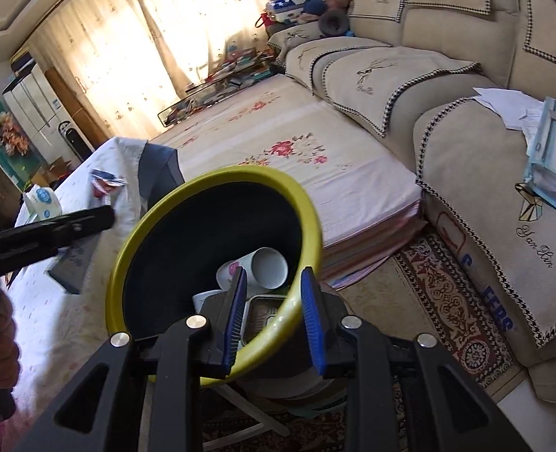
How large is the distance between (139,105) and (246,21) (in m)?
1.490

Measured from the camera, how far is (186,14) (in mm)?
1731

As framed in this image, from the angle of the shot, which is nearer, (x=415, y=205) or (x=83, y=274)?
(x=83, y=274)

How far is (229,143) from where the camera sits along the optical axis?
1.415m

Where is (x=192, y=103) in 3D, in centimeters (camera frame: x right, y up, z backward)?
(-86.7, 123.5, -221.8)

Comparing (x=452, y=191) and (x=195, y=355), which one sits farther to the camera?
(x=452, y=191)

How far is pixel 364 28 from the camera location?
1262 mm

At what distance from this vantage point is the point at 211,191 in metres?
0.287

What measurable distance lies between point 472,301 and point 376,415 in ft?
2.767

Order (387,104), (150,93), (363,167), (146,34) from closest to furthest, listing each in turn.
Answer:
(387,104) < (363,167) < (146,34) < (150,93)

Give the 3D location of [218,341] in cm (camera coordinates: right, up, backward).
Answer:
(-1.9, -3.7, -7.3)

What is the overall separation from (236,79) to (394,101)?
191.3 centimetres

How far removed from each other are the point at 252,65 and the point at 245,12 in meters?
0.680

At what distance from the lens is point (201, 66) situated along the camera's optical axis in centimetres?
219.9

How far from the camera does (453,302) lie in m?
0.632

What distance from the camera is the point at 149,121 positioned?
7.953 feet

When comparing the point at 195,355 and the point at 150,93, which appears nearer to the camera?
the point at 195,355

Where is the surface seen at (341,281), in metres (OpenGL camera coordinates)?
(0.216, -0.189, -0.822)

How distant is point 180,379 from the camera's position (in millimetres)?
53

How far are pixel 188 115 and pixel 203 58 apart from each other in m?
0.669

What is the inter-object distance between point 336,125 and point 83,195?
109.6 cm

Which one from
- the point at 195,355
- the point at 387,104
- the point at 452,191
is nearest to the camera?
the point at 195,355

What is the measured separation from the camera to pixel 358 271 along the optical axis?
2.708ft
